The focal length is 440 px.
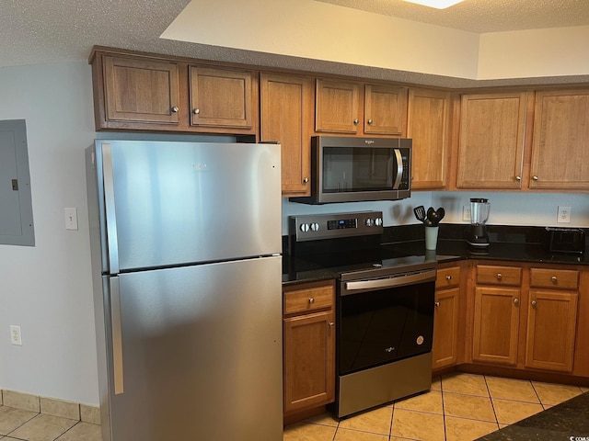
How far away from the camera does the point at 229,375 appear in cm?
211

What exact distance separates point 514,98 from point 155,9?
95.9 inches

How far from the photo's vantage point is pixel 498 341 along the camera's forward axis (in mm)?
2975

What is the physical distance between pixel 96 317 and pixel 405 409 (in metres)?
1.90

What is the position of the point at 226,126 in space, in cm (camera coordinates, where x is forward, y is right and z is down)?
(234, -36, -50)

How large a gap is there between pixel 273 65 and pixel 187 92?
506 millimetres

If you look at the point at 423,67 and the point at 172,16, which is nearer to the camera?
the point at 172,16

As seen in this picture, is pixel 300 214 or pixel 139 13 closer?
pixel 139 13

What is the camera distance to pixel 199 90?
2254 mm

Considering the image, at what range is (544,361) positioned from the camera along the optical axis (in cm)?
290

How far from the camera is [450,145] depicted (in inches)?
123

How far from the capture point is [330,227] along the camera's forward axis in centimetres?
294

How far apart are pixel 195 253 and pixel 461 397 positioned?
2.03m

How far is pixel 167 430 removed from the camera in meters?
1.99

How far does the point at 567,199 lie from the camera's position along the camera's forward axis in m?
3.28

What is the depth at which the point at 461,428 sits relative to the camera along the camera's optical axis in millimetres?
2506

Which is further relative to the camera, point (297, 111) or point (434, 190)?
point (434, 190)

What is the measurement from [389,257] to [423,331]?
1.69 feet

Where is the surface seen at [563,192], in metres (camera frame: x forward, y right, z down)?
(3.01, 1.85, -0.19)

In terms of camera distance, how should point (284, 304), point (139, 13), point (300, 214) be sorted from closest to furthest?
point (139, 13), point (284, 304), point (300, 214)

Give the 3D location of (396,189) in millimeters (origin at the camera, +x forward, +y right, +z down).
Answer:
(2820, 655, -199)

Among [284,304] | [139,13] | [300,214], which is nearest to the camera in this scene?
[139,13]

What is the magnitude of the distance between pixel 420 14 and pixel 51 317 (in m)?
2.75
